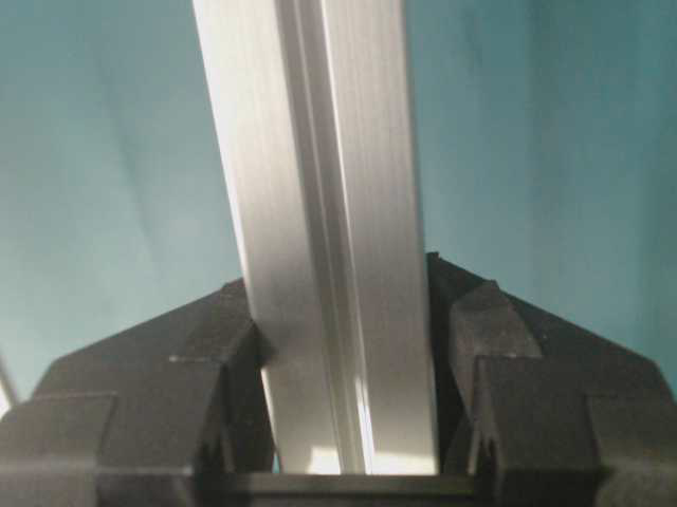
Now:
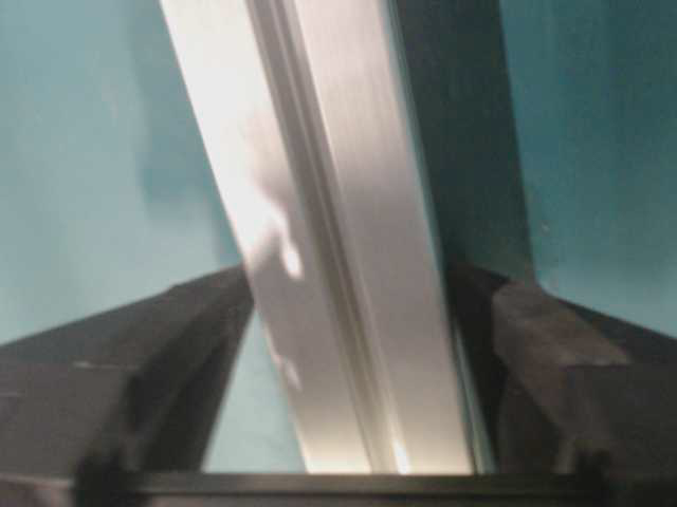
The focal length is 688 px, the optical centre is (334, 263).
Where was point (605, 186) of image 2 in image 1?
[490, 40]
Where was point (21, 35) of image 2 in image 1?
out of view
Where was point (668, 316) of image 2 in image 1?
[520, 106]
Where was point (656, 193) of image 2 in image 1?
[512, 44]
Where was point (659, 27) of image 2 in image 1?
out of view
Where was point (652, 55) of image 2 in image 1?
out of view
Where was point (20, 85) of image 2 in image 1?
out of view
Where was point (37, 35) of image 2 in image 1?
out of view
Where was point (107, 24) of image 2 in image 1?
out of view
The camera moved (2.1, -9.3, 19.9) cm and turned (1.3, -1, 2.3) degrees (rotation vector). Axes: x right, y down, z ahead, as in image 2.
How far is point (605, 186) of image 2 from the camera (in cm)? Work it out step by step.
In image 1: (490, 40)
Lens distortion: small
With the camera's turn undone = (490, 40) rotated by (-1.3, 1, -2.3) degrees = (493, 50)
Shift in y = 50 - 186 = -136 px
Pixels from centre = 50 - 263 = -213 px
Depth = (focal length * move down - pixels from centre * move ahead) / shift = (688 * (-9.3) - (-213) * 19.9) / (-136) = (-6398.4 - (-4238.7)) / (-136) = -2159.7 / (-136) = 15.9 cm
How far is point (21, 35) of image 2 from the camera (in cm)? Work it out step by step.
In image 1: out of view, so can't triangulate
Estimated depth ~ 14.9 cm
